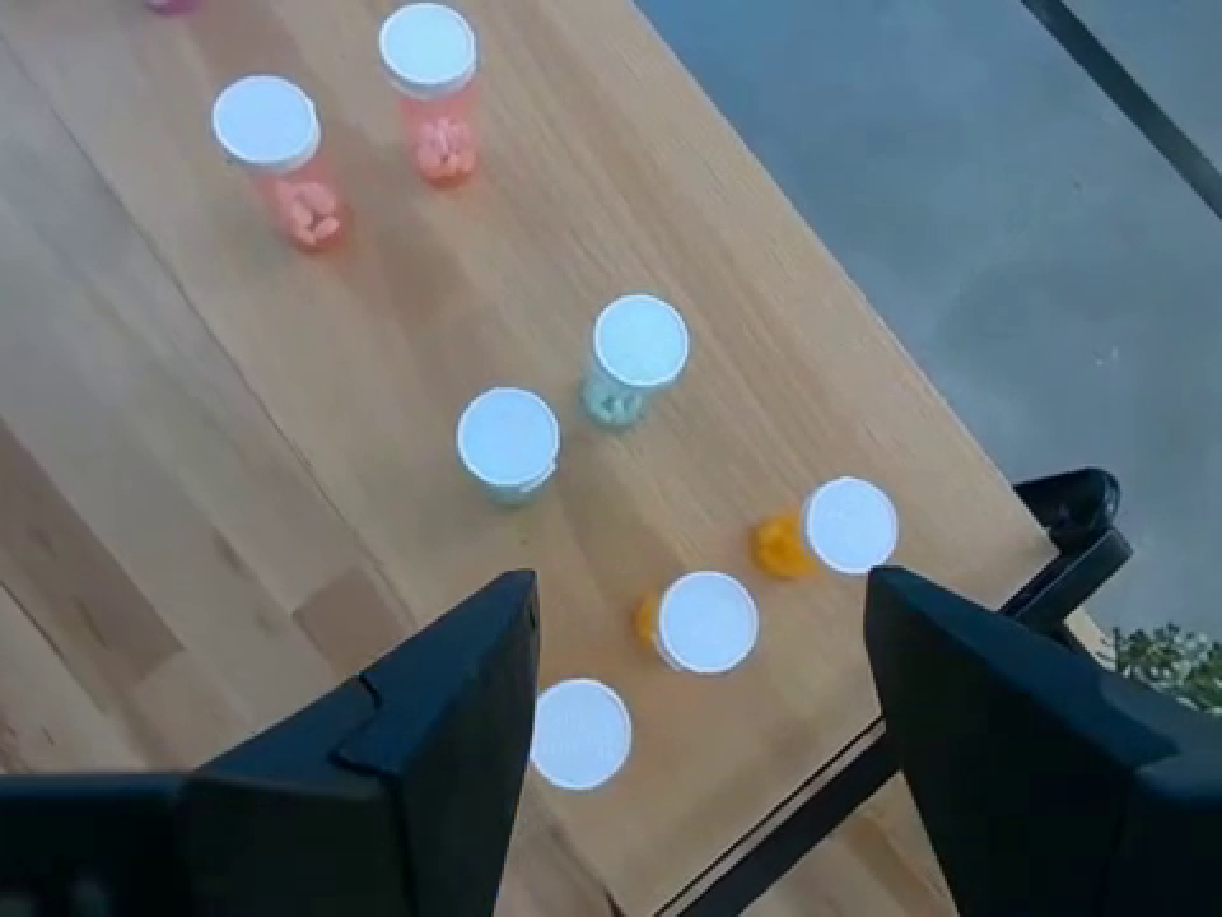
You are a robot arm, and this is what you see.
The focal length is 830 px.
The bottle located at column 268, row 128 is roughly 2.2 centimeters across.
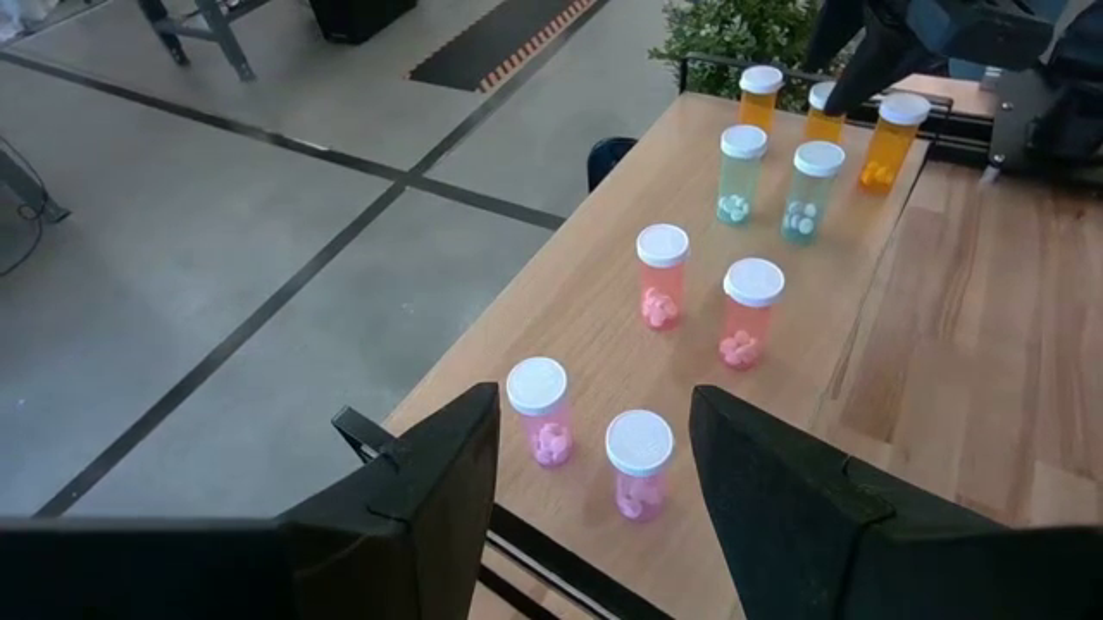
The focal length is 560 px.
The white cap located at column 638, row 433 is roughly 2.6 centimeters across.
